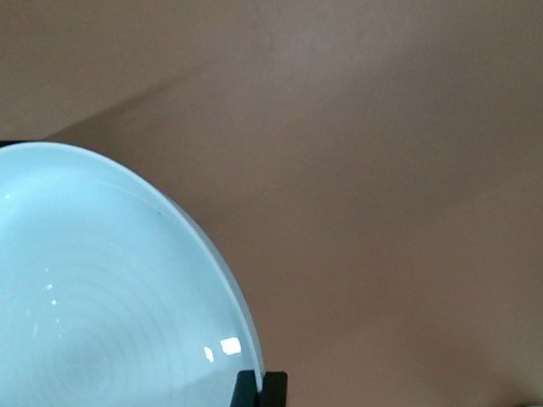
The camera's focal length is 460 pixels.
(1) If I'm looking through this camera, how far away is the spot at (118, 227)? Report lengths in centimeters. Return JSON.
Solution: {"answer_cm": 18}
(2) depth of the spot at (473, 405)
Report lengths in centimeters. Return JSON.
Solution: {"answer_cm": 65}
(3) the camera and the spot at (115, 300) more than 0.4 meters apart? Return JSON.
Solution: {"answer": false}
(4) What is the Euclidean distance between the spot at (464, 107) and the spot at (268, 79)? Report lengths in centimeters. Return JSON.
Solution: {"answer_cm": 25}
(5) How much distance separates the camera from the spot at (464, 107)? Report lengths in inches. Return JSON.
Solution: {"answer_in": 23}
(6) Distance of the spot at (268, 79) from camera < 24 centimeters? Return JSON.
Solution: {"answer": false}
